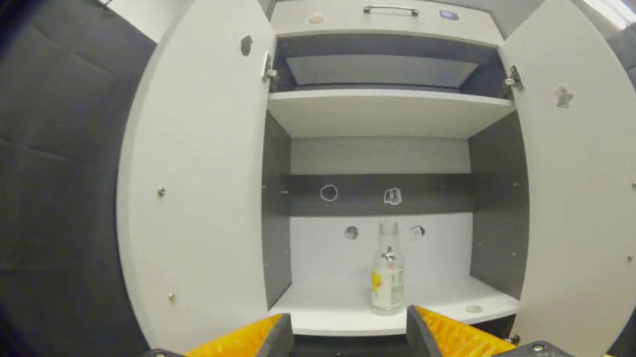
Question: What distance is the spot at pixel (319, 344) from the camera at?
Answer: approx. 57.3 cm

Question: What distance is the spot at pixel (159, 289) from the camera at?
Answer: approx. 16.5 cm

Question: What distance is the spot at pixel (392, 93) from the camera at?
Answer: approx. 42.7 cm

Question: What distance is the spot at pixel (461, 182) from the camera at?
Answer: approx. 63.6 cm

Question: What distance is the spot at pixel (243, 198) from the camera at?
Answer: approx. 36.5 cm

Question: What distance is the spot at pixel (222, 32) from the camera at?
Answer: approx. 25.4 cm

